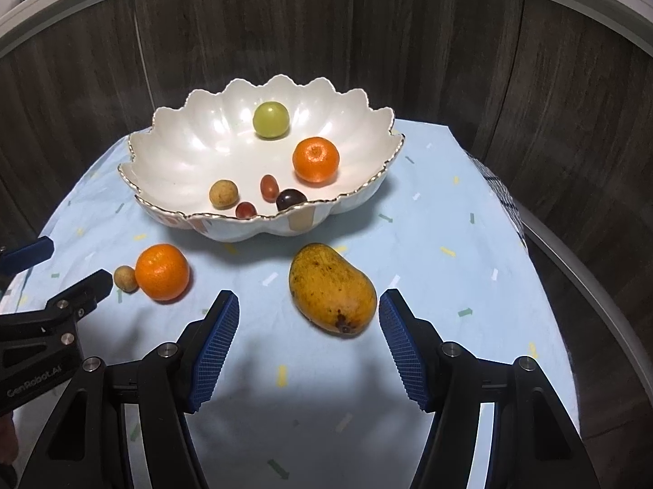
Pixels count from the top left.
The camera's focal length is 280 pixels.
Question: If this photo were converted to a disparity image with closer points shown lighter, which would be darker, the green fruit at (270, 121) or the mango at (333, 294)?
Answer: the green fruit

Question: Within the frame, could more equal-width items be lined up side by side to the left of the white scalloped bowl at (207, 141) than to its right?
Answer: no

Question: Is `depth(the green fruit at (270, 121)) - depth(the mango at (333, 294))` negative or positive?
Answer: positive

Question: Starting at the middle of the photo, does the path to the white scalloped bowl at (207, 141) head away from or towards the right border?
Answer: away from

